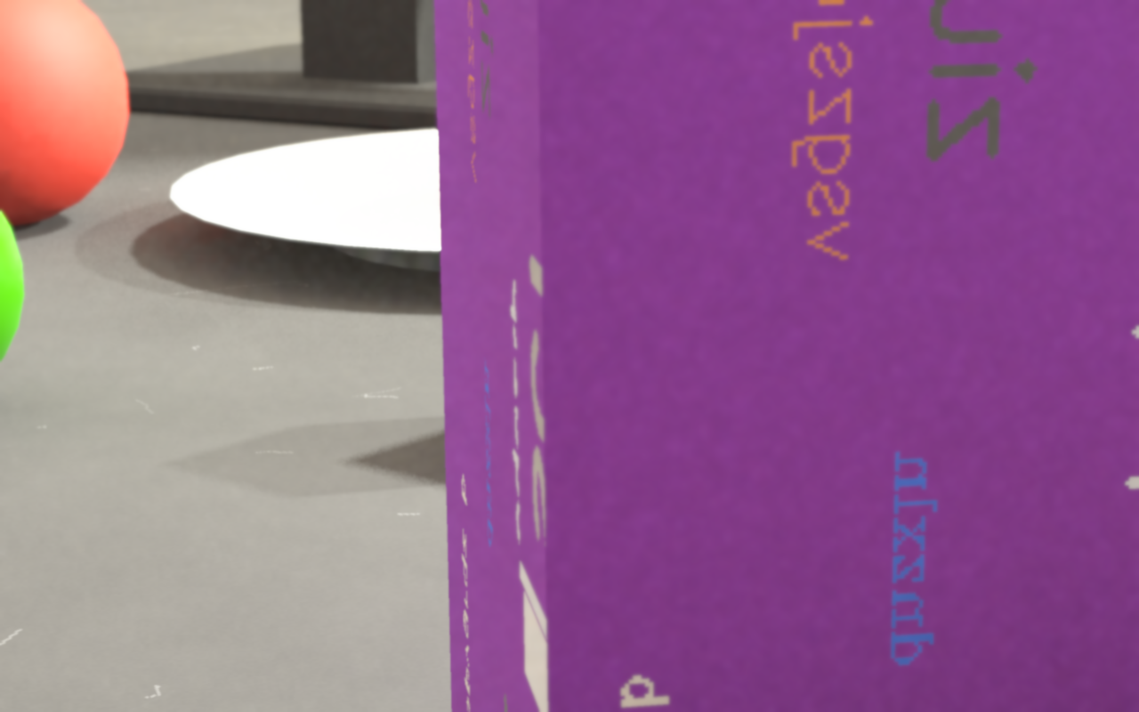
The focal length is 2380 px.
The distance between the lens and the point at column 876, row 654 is 9.2 inches.
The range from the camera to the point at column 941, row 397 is 9.0 inches.
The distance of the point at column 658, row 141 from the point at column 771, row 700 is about 2.2 inches.
